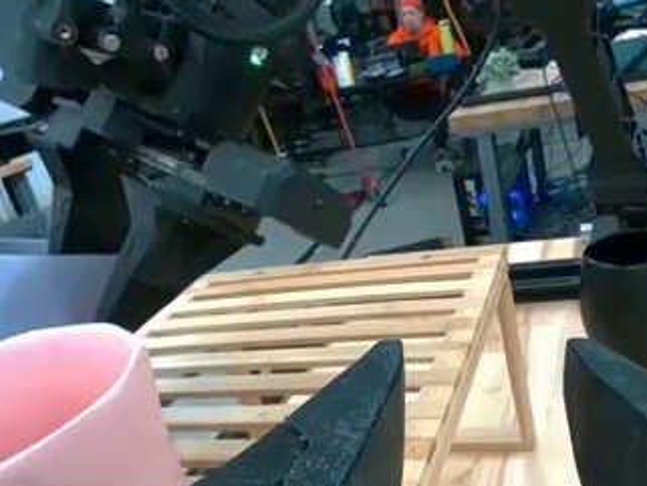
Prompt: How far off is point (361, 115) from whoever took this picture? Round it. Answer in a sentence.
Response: That's 511 cm.

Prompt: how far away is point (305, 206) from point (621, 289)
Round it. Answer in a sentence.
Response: They're about 39 cm apart.

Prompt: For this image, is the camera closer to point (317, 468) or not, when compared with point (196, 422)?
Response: Yes.

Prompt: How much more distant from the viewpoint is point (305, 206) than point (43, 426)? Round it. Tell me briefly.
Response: Around 3 cm deeper.

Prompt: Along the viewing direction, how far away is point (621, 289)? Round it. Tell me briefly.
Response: 54 cm from the camera.

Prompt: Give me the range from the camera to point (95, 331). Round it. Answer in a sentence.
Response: I'd say 22 cm.

